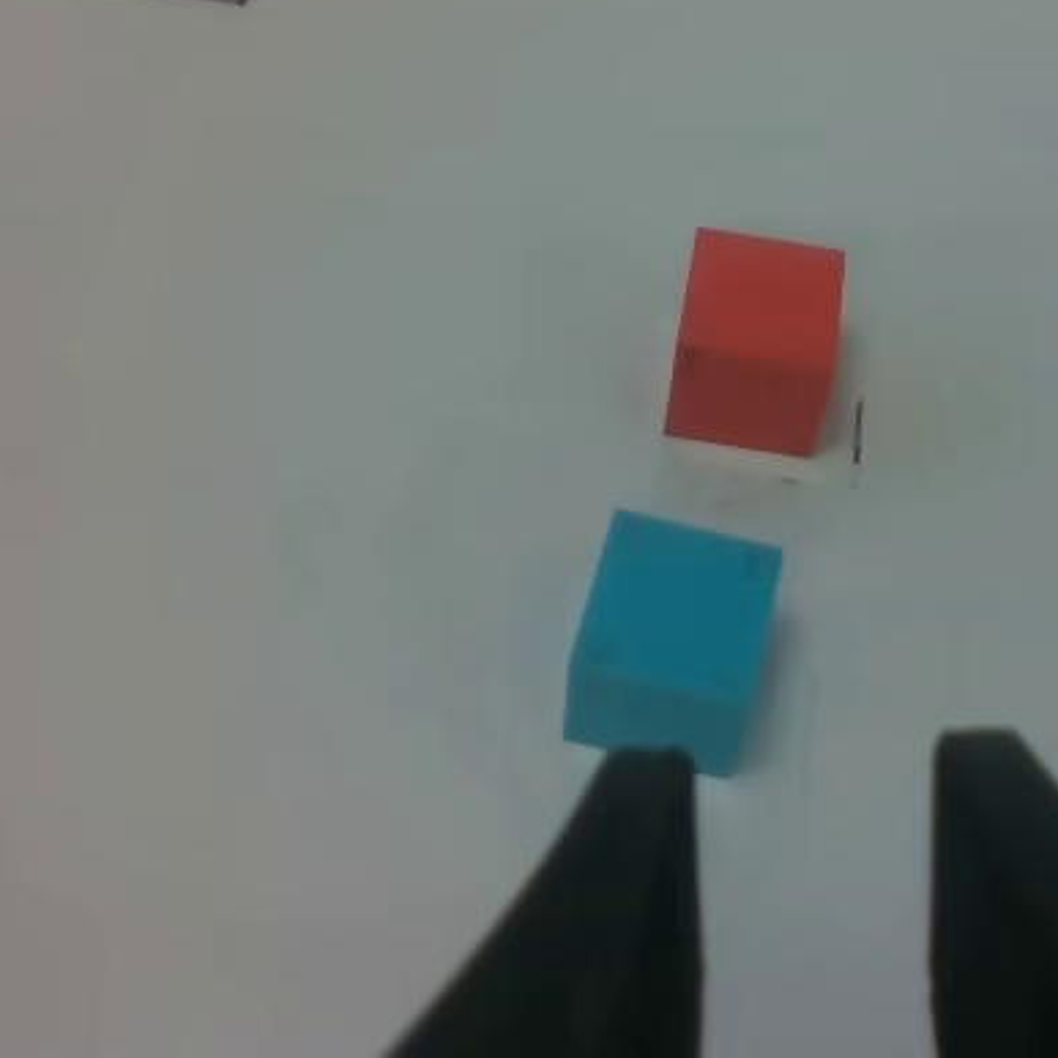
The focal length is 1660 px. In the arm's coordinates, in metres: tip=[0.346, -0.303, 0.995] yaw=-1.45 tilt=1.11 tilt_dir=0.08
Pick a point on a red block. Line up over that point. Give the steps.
Red block: at (758, 334)
Spot straight below the gripper: below the picture
Error right in the picture ~ 0.025 m
Error up in the picture ~ 0.225 m
Picture right, in the arm's axes = (cos(yaw), sin(yaw)) = (cos(-1.45), sin(-1.45)) = (0.121, -0.993)
Picture up, in the arm's axes = (-sin(yaw), cos(yaw)) = (0.993, 0.121)
Move = error right * picture right + error up * picture up = 0.025 * (0.121, -0.993) + 0.225 * (0.993, 0.121) = (0.226, 0.002) m
New position = tip + move = (0.346, -0.303) + (0.226, 0.002) = (0.572, -0.301) m
Length of the move = sqrt(0.226**2 + 0.002**2) = 0.226 m
Lined up before moving (within 0.02 m)? 0.226 >= 0.02, so no
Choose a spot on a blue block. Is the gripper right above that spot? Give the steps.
Blue block: at (679, 608)
Spot straight below the gripper: below the picture
Error right in the picture ~ 0.007 m
Error up in the picture ~ 0.149 m
Picture right, in the arm's axes = (cos(yaw), sin(yaw)) = (cos(-1.45), sin(-1.45)) = (0.121, -0.993)
Picture up, in the arm's axes = (-sin(yaw), cos(yaw)) = (0.993, 0.121)
Move = error right * picture right + error up * picture up = 0.007 * (0.121, -0.993) + 0.149 * (0.993, 0.121) = (0.149, 0.011) m
New position = tip + move = (0.346, -0.303) + (0.149, 0.011) = (0.495, -0.292) m
Length of the move = sqrt(0.149**2 + 0.011**2) = 0.149 m
Lined up (within 0.02 m)? 0.149 >= 0.02, so no
